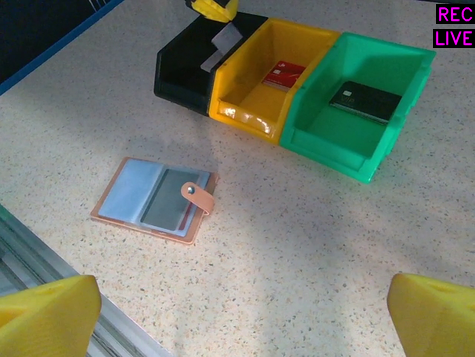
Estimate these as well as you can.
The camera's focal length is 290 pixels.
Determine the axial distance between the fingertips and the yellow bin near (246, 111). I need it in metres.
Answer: 0.331 m
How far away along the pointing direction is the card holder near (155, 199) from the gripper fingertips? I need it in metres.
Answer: 0.272 m
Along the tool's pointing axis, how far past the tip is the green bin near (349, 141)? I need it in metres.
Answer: 0.310 m
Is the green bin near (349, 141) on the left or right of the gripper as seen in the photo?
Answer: right
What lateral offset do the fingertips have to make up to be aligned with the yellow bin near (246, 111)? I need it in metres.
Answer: right: 0.007 m
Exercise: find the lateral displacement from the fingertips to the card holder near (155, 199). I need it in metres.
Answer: left: 0.115 m
